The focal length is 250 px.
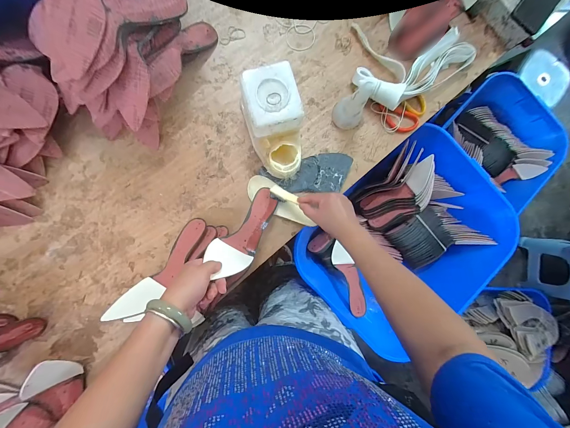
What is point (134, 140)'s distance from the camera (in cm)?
56.2

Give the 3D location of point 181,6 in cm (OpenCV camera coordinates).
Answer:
(-18.8, -37.6, 45.3)

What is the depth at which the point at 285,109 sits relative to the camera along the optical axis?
47.4 cm

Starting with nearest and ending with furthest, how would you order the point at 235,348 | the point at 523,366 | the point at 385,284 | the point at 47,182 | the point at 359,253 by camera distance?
the point at 235,348, the point at 385,284, the point at 359,253, the point at 47,182, the point at 523,366

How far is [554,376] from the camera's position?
1.302m

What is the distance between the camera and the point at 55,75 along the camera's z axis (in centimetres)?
40.8

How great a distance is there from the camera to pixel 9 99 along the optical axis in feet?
1.445

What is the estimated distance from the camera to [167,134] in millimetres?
568

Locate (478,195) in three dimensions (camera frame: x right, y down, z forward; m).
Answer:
(0.599, -0.058, 0.772)

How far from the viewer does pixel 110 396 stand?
10.76 inches

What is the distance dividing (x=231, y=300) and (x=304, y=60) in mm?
764

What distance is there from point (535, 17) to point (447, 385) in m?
0.830

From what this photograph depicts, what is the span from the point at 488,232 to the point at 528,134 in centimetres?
73.0

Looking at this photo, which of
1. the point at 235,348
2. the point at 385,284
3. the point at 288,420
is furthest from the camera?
the point at 385,284

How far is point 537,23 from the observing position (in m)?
0.590

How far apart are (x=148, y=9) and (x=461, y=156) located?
33.48 inches

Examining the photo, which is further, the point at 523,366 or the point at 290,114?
the point at 523,366

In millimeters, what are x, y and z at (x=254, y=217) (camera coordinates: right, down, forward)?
(-66, 8, 531)

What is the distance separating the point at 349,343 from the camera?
0.487m

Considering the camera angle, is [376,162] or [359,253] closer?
[359,253]

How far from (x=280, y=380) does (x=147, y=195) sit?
484 mm

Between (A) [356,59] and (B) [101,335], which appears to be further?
(A) [356,59]

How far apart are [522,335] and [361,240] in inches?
48.63
